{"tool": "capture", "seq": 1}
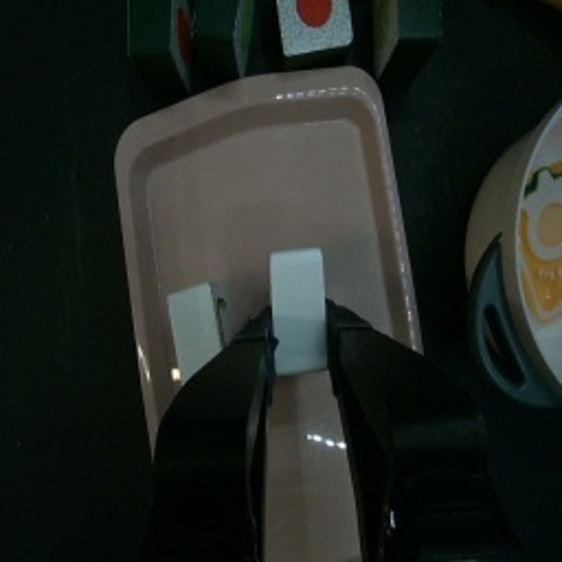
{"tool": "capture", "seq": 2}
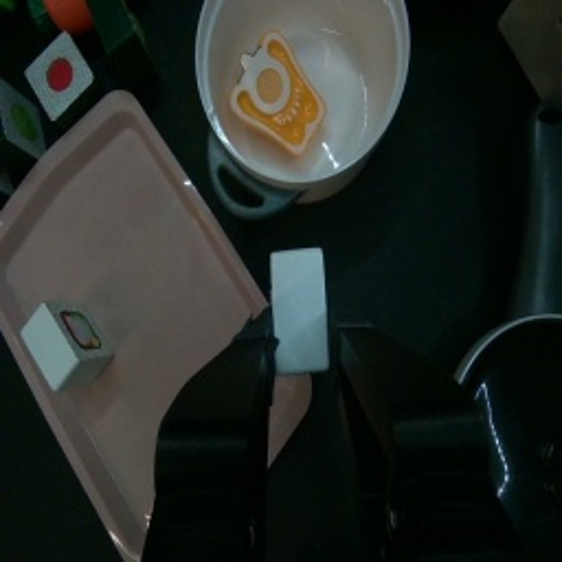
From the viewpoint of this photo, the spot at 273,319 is 0.126 meters away.
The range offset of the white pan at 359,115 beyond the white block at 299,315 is 0.104 meters.
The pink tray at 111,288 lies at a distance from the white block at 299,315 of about 0.180 meters.
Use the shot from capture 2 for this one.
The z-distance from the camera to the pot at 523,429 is 0.208 meters.
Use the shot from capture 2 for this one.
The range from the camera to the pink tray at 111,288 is 0.248 meters.
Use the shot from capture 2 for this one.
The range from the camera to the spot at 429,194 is 0.236 meters.
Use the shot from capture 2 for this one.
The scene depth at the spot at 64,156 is 0.250 meters.
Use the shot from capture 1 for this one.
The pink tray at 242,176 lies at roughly 0.205 meters from the camera.
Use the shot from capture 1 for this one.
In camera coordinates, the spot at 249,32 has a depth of 0.199 meters.
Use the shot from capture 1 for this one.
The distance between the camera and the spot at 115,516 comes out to 0.197 meters.
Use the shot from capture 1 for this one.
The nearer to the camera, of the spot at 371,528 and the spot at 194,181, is the spot at 371,528.
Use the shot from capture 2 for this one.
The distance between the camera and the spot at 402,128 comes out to 0.244 meters.
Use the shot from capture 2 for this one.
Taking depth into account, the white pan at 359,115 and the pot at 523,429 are 0.180 meters apart.
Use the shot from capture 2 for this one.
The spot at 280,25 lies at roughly 0.233 meters from the camera.
